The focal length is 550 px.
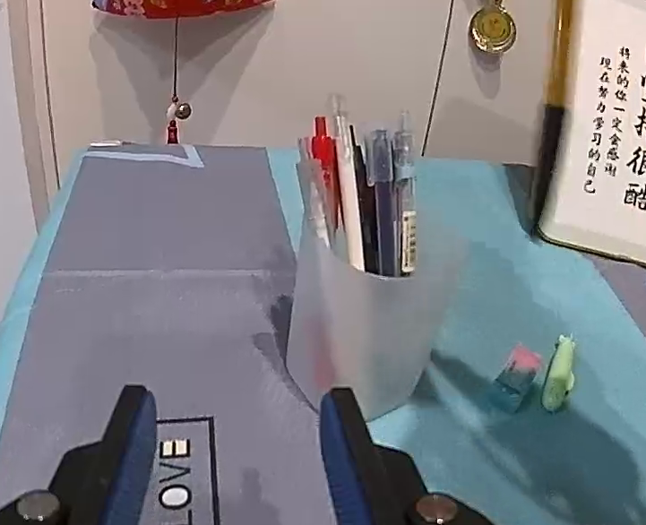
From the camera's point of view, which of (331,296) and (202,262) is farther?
(202,262)

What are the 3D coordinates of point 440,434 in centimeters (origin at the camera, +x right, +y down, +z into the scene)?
(6.3, 8.9, 27.3)

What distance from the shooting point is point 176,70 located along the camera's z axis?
0.65 meters

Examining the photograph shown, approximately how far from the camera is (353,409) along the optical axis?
4.33 inches

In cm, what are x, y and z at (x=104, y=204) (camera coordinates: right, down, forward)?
(-16.6, -4.5, 39.6)

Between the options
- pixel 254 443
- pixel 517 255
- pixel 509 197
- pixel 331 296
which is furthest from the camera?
pixel 509 197

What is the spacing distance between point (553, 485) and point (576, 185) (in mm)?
272

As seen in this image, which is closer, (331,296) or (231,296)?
(331,296)

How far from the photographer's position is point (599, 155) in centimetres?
42.7

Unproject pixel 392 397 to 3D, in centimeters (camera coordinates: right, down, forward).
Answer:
(3.6, 6.8, 27.1)

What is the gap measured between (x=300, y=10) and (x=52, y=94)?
34.2cm

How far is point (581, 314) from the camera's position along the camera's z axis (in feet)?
1.23

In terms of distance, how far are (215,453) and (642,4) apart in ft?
1.63

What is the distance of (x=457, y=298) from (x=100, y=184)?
291 mm

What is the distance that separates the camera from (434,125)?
2.460ft

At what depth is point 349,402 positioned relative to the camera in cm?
11.3

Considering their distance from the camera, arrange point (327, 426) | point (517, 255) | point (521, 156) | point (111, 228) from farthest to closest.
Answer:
point (521, 156) > point (517, 255) > point (111, 228) > point (327, 426)

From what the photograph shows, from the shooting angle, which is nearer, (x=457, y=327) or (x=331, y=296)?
(x=331, y=296)

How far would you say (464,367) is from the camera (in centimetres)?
31.5

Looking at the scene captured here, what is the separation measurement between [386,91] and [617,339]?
469 millimetres

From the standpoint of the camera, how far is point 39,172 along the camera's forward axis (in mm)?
676

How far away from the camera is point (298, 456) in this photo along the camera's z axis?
0.25 m

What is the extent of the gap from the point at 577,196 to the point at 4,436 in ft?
1.48
